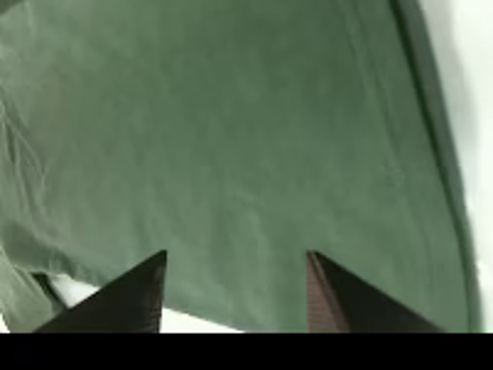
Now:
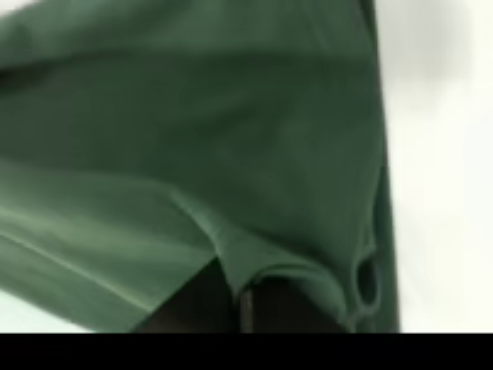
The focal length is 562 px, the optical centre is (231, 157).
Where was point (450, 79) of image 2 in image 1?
out of view
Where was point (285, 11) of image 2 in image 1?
out of view
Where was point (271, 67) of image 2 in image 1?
out of view
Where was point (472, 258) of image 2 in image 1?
out of view
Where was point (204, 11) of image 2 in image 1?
out of view
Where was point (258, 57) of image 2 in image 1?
out of view
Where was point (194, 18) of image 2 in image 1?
out of view
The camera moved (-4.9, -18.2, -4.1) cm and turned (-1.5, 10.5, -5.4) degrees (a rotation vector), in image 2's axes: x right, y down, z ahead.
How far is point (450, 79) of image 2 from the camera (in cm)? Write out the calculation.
In image 1: out of view, so can't triangulate
Depth by eye ≈ 18.0 cm
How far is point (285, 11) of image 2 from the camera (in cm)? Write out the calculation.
In image 1: out of view, so can't triangulate
Depth by eye ≈ 20.6 cm
